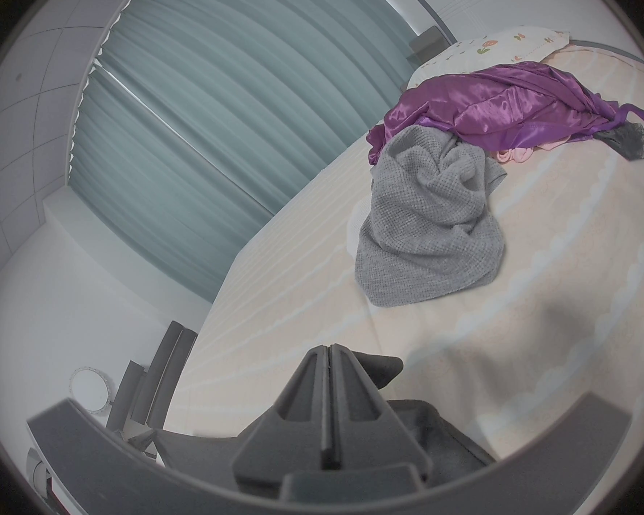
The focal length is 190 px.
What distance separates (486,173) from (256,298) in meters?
0.56

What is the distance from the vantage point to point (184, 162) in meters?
1.19

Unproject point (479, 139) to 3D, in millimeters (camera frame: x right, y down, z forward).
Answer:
(189, -139, 157)

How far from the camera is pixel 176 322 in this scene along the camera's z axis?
5.891 ft

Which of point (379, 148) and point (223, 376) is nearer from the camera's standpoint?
point (379, 148)

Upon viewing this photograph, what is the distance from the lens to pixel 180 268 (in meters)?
1.91

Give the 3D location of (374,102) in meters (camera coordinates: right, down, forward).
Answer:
(0.348, -1.029, 0.993)

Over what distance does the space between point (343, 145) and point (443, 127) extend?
1.20 m

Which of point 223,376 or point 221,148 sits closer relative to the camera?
point 223,376

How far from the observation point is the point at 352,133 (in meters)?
1.12

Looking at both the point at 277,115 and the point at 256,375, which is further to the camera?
the point at 277,115

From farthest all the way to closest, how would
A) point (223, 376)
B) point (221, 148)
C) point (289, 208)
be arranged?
point (221, 148) → point (289, 208) → point (223, 376)

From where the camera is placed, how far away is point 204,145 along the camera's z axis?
44.33 inches

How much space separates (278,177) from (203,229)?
3.040ft

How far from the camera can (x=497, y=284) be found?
0.406ft

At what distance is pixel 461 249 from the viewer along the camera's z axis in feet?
0.40

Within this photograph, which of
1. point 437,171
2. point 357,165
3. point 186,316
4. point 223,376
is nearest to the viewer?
point 437,171

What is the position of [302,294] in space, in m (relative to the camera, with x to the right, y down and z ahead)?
(-0.037, 0.069, 0.351)

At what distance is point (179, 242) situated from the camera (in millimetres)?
1688

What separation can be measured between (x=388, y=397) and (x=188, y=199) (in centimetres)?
187.2

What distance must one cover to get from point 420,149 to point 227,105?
1.43 meters

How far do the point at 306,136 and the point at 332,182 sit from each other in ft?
2.35

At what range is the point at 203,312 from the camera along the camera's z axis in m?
2.18
